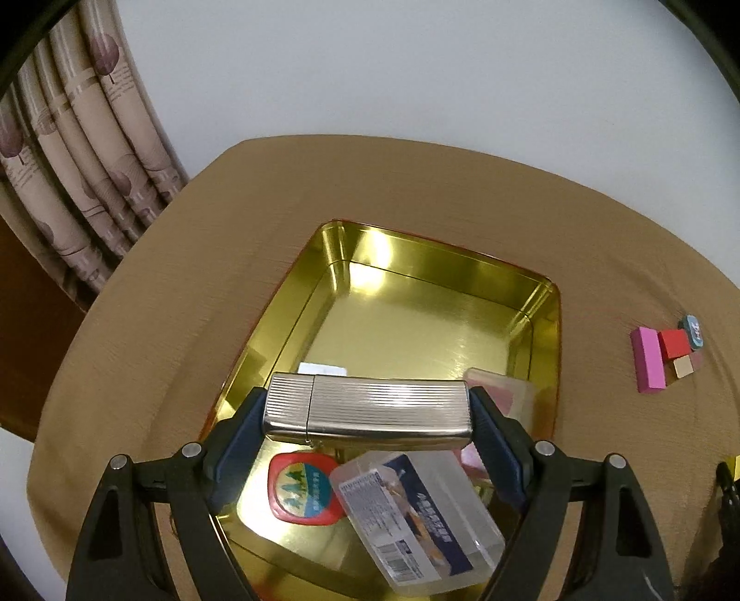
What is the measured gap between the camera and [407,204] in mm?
281

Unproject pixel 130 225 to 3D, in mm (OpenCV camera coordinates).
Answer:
(-619, -228, 520)

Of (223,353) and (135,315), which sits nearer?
(223,353)

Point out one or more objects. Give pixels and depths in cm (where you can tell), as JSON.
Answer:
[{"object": "tree label", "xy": [301, 490], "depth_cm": 12.9}, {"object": "gold tin", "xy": [444, 259], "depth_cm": 20.2}, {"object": "ribbed silver metal case", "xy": [368, 407], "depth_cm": 10.1}, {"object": "clear plastic box", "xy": [416, 504]}, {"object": "pinkish clear box", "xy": [502, 389]}]

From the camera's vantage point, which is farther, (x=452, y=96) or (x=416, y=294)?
(x=452, y=96)

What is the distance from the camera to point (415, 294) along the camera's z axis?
21.7 cm

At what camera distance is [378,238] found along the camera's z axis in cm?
20.8

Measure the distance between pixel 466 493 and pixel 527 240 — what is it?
0.777 feet

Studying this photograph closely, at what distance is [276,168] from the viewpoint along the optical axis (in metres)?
0.349

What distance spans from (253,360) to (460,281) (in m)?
0.157

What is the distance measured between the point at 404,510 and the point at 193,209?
0.412 meters

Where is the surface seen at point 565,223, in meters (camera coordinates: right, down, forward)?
(0.228, -0.104, 0.259)

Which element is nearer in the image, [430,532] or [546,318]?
[430,532]

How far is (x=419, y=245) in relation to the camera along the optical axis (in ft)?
0.655

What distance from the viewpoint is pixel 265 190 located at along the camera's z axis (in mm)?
321

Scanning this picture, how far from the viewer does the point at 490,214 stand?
0.267 metres

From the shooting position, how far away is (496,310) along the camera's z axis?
20.4 centimetres

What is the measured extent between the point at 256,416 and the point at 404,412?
54 mm
